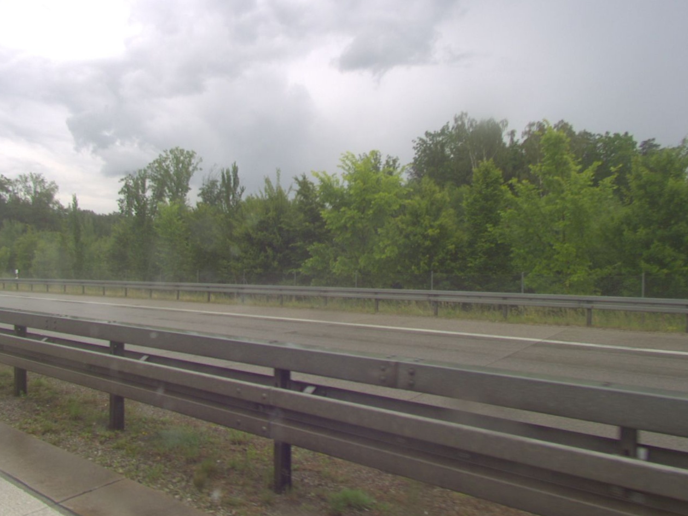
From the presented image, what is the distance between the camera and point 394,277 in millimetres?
20386

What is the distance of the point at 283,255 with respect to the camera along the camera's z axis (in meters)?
24.0

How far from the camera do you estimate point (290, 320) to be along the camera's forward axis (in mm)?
15764

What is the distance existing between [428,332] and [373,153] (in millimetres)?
9945

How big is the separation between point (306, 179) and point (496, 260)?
859 cm

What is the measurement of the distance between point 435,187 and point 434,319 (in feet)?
19.4

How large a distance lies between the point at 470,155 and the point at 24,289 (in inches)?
2482

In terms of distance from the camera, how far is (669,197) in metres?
16.2

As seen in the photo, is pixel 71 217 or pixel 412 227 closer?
pixel 412 227

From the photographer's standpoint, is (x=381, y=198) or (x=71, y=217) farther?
(x=71, y=217)

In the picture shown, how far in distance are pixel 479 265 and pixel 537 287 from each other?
6.10ft

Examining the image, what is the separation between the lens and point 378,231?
2159cm

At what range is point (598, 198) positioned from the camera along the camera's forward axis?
17356 millimetres

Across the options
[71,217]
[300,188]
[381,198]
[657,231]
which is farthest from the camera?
[71,217]

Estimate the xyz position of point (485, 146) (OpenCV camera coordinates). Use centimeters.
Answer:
(1910, -1486, 7798)

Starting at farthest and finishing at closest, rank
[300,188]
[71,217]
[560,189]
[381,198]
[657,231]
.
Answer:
[71,217], [300,188], [381,198], [560,189], [657,231]

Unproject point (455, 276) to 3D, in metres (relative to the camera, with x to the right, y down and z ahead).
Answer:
(3.83, 0.61, 19.66)

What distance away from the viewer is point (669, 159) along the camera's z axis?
637 inches

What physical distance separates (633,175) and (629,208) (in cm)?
116

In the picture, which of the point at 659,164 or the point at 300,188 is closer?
the point at 659,164

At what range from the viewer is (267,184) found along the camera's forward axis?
24.3 m

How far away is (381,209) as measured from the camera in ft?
68.1

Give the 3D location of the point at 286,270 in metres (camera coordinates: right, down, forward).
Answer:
(-2.58, 0.55, 24.14)
